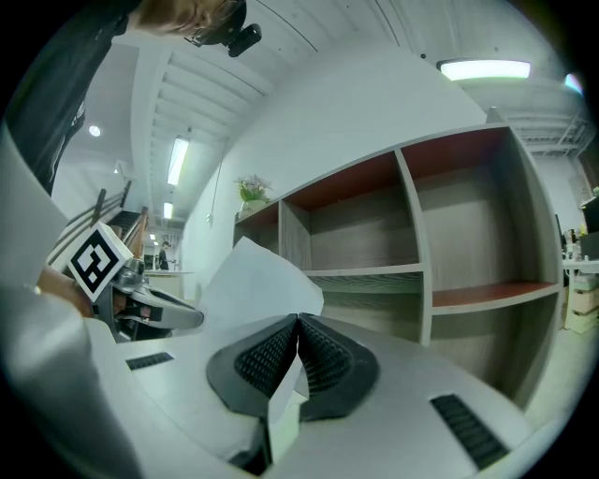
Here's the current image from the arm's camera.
Query: Is the point at <416, 332> at less than 100 millimetres from the camera?
A) Yes B) No
Result: B) No
Query: Is the point at <376, 225> at less than 270 millimetres from the camera?
A) Yes B) No
Result: B) No
Query: Is the point at <329, 177> at less than 600 millimetres from the camera?
A) Yes B) No
Result: A) Yes
Query: Is the point at <284, 215> at less than 880 millimetres from the camera?
A) No B) Yes
Result: B) Yes
Query: Is the point at <251, 344> at less than 100 millimetres from the camera?
A) No B) Yes
Result: B) Yes
Query: Is the point at <345, 242> at less than 200 millimetres from the camera?
A) Yes B) No
Result: B) No
